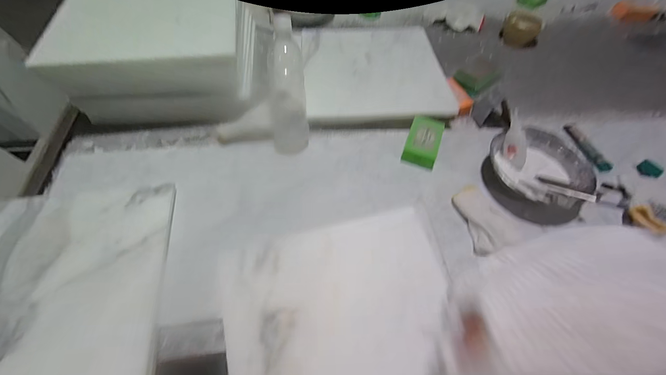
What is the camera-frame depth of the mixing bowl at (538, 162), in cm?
50.5
